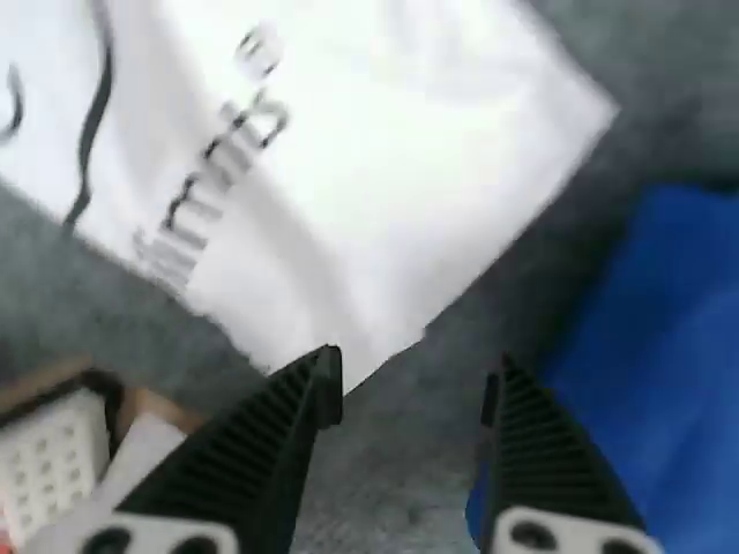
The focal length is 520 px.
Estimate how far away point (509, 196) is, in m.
0.19
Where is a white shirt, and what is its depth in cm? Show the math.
Pixel: (348, 151)
Edges: (25, 195), (555, 195)
Size in pixels = 555 − 25 = 530 px
Actual size ≈ 18.1 cm
Distance = focal length × actual size ÷ size in pixels = 520 × 18.1 ÷ 530 = 17.8 cm
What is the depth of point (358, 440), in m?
0.22
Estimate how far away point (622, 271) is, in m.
0.16
